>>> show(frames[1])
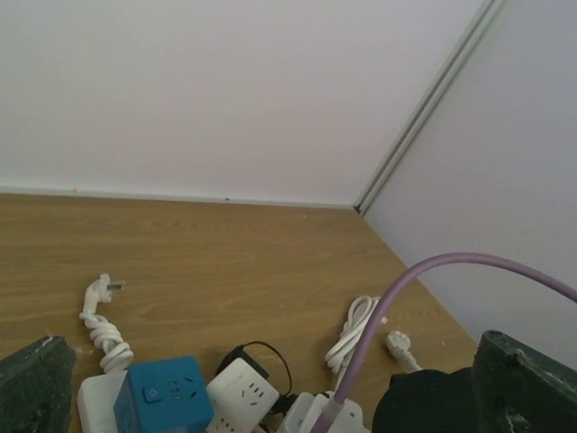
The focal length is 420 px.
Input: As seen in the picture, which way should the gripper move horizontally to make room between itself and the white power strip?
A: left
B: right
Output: B
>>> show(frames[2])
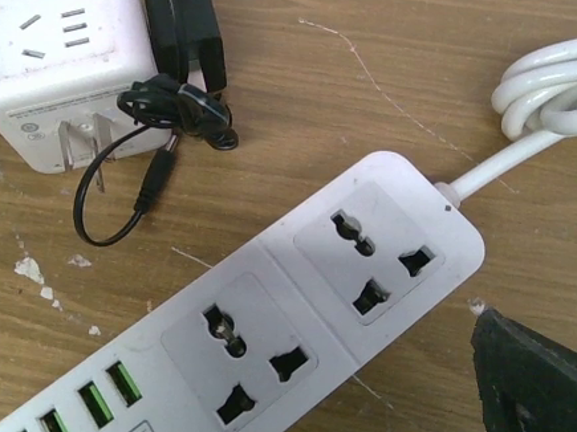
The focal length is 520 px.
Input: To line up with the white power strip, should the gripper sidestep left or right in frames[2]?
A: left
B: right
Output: A
